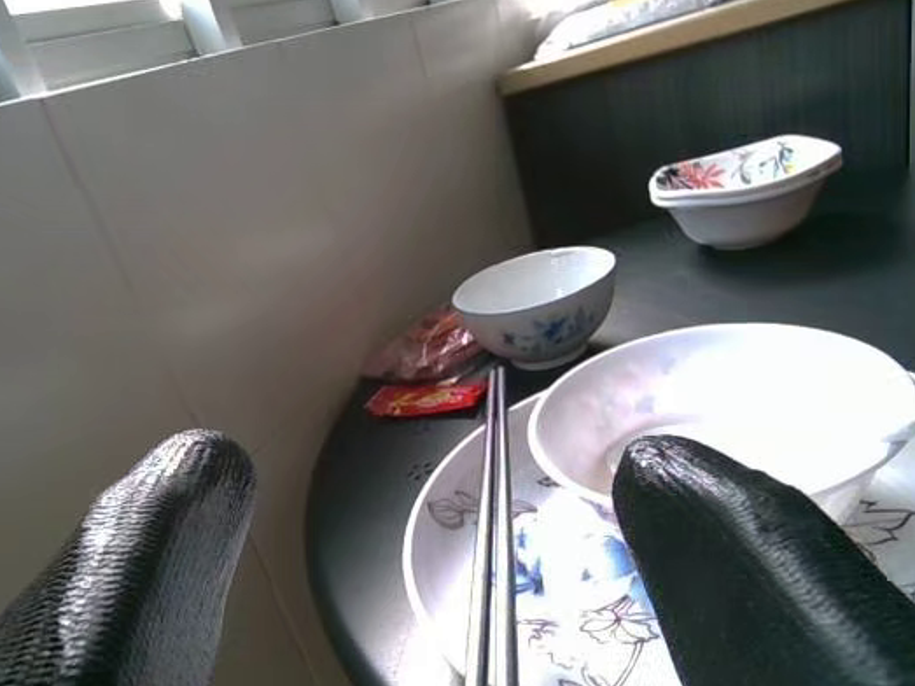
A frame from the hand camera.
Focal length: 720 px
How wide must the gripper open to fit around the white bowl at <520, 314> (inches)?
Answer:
3.7 inches
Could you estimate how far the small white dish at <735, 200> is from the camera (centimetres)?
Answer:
52.4 centimetres
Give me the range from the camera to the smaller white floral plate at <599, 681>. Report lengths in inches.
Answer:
9.6 inches
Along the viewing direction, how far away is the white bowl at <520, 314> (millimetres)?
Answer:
444 millimetres
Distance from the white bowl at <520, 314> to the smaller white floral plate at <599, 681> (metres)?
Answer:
0.246 metres
